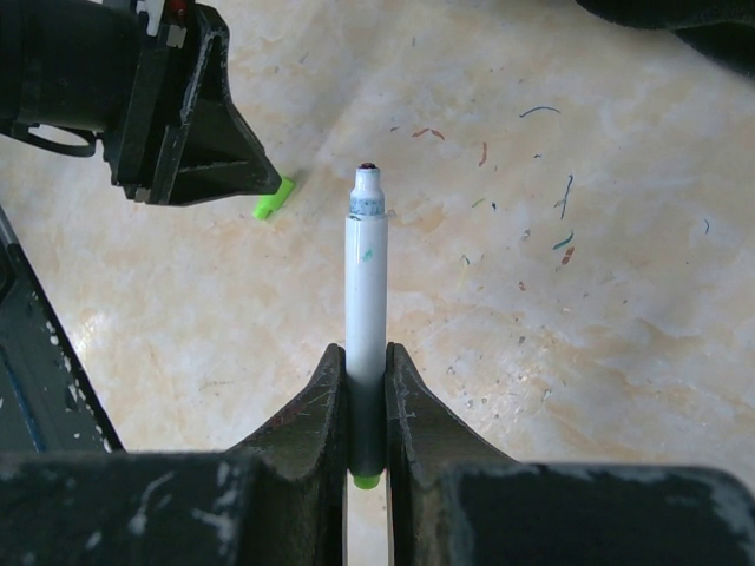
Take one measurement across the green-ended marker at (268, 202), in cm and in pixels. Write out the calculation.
Real span ≈ 3.7 cm
Edge pixels: (254, 216), (293, 180)
Apparent span = √((293 − 254)² + (216 − 180)²) = 53 px
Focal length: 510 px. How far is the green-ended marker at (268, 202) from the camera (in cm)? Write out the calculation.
Distance = focal length × real span / apparent span = 510 × 3.7 / 53 = 35.6 cm
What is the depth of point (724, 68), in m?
0.25
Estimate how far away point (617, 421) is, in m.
0.24
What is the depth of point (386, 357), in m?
0.13
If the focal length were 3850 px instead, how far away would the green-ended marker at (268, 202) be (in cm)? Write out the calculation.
Distance = focal length × real span / apparent span = 3850 × 3.7 / 53 = 268.8 cm
